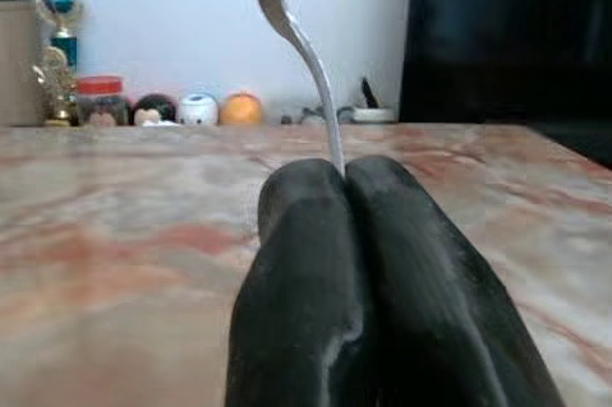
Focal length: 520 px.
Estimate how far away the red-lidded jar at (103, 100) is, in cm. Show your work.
Physical size ≈ 10.0 cm
Edge pixels: (77, 100), (125, 100)
Apparent size = 125 - 77 = 48 px
Depth = focal length · physical size / apparent size = 520 · 10.0 / 48 = 108.3 cm
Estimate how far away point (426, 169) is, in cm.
54.0
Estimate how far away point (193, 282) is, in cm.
32.6
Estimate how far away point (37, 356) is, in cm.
25.9
